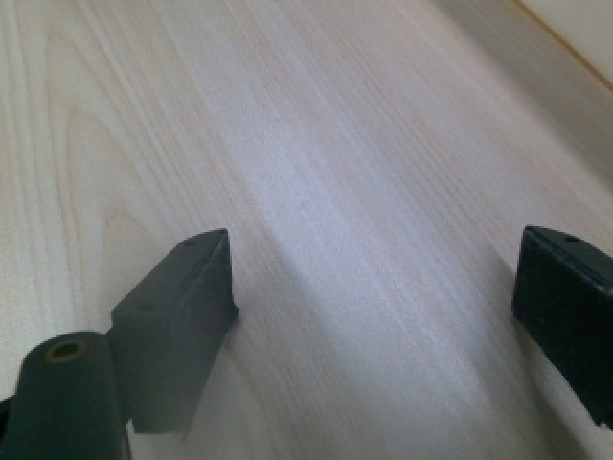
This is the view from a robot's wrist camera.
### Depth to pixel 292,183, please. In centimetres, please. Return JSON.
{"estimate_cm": 12.2}

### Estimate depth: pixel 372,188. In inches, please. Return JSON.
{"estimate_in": 4.7}

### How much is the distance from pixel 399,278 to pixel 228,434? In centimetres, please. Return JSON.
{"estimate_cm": 5.5}

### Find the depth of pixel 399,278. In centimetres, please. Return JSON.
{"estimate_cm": 10.7}

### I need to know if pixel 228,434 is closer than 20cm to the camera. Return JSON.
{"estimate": true}

